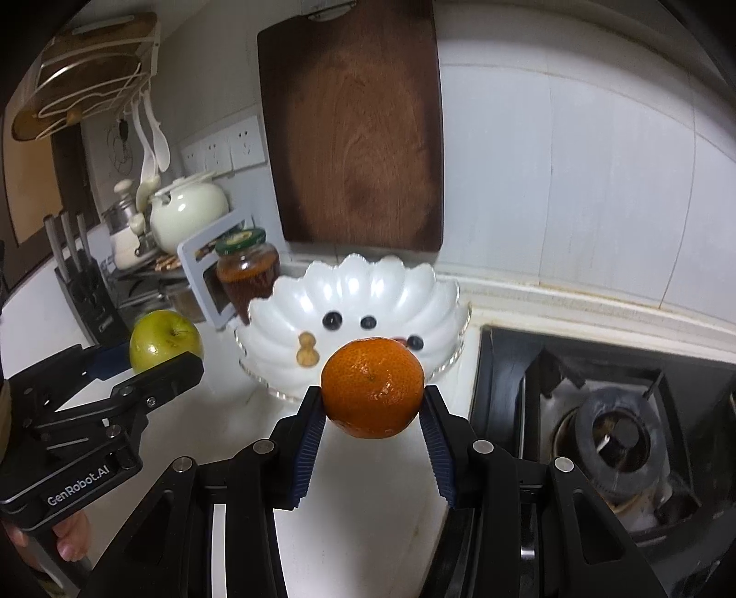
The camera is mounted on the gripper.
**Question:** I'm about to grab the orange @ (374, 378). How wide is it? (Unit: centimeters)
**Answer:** Around 4.1 centimetres.

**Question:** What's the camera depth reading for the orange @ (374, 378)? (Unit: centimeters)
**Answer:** Around 10.6 centimetres.

